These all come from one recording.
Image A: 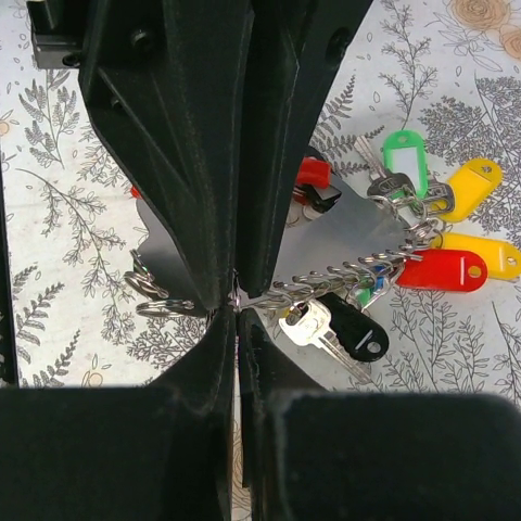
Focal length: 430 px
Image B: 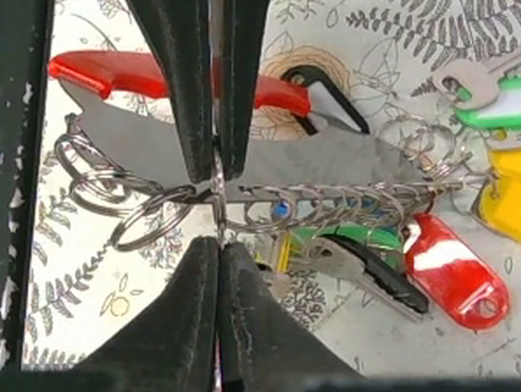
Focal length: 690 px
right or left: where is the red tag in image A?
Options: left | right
right
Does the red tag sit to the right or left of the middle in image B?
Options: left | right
right
